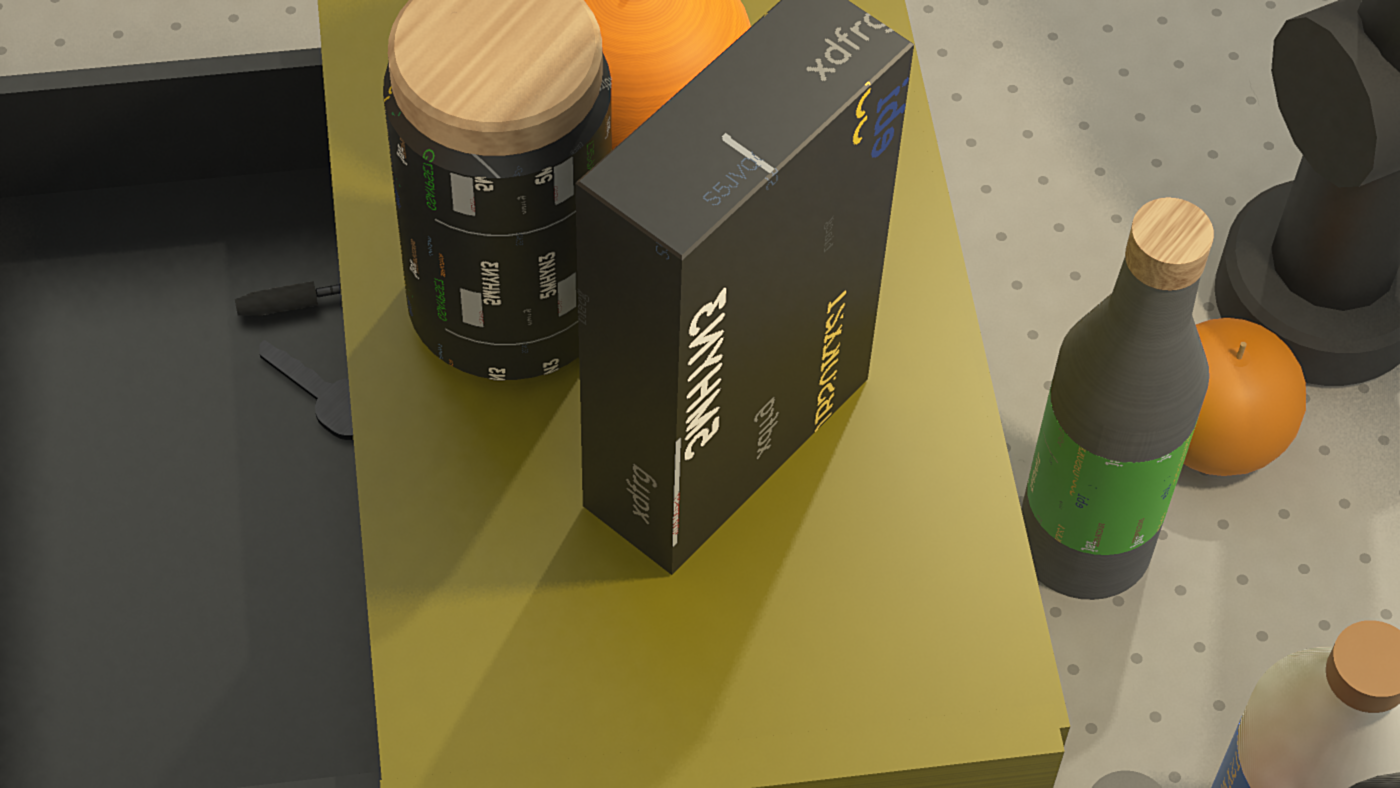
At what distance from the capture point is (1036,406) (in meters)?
1.259

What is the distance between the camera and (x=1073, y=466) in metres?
1.127

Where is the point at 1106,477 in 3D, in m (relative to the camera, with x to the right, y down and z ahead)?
(0.163, 0.033, 1.121)

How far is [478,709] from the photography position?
83.7 cm

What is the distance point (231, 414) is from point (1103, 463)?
0.348 m

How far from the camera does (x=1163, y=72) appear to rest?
4.474 ft

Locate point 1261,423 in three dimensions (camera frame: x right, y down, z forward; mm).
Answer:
(240, 13, 1195)

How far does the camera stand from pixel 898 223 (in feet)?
3.074

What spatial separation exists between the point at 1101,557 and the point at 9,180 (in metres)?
0.470

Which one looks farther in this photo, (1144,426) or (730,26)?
(1144,426)

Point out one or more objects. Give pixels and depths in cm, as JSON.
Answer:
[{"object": "box", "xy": [735, 270], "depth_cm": 75.3}, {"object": "key", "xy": [315, 386], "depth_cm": 100.3}]

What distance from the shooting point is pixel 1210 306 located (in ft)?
4.233

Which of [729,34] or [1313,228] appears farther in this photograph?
[1313,228]

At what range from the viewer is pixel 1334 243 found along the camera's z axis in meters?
1.210

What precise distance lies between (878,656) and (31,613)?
30.1 centimetres

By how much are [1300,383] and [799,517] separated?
1.333 ft

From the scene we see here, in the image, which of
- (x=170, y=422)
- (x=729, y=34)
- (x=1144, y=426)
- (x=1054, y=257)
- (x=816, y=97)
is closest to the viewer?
(x=816, y=97)

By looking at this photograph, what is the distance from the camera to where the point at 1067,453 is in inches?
44.25
